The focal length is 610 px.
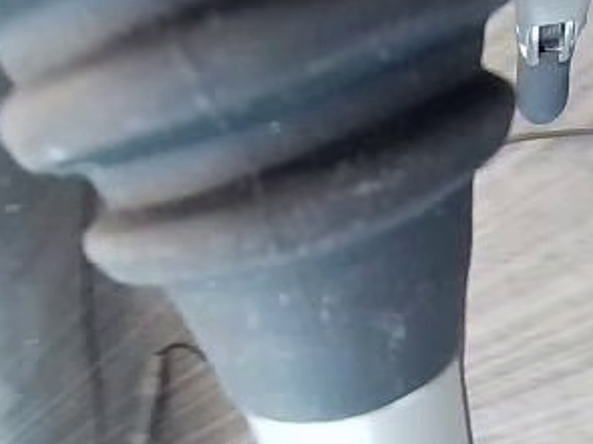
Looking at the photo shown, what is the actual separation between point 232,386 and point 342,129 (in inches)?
1.20

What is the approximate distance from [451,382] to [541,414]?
0.713m

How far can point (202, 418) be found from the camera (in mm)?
1113

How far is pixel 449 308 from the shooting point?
57mm

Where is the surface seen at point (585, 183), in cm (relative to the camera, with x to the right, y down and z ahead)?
(32.7, -4.2, 66.7)

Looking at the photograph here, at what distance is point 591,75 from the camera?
67.4cm

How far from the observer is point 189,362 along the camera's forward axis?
115.1cm

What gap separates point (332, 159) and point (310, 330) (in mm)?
17

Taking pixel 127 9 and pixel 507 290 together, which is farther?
pixel 507 290

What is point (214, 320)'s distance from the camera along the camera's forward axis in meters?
0.060

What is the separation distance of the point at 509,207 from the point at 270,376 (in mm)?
715

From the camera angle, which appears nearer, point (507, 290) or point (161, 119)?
point (161, 119)

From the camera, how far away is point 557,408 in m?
0.671

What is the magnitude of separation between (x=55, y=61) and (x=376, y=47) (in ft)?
0.088

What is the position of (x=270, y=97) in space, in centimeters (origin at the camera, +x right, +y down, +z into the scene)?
(-0.2, -1.0, 5.0)

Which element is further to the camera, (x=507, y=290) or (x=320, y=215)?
(x=507, y=290)

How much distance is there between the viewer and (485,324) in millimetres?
736

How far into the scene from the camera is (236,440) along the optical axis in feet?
3.429

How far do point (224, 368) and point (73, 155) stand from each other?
2.6 cm

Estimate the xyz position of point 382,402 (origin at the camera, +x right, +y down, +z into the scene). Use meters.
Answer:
(0.009, 0.019, 0.060)

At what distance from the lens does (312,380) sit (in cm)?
6.0
